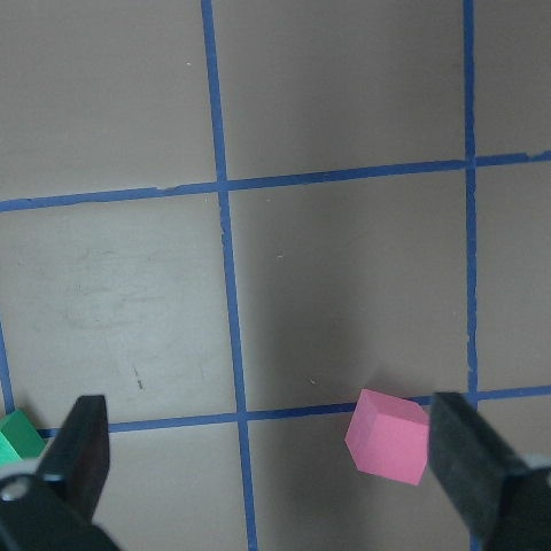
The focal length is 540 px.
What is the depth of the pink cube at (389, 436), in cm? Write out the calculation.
Actual span ~ 7.7 cm
Edge pixels: (378, 476), (400, 398)
Span in the image = sqrt((400 - 378)**2 + (476 - 398)**2) = 81 px
Depth = focal length * actual span / span in the image = 540 * 7.7 / 81 = 51.3 cm
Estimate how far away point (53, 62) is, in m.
0.496
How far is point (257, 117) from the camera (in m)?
0.505
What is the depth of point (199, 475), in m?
0.570
